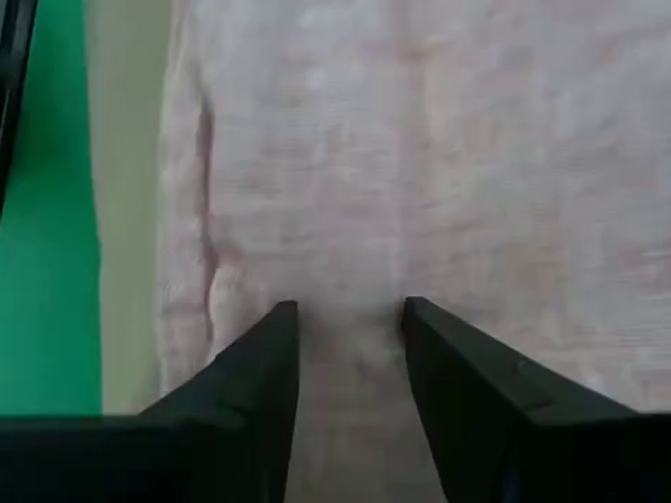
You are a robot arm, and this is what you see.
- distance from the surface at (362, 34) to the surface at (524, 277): 8.1 centimeters
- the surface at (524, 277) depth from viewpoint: 11.7 centimeters
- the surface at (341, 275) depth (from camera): 12.1 centimeters
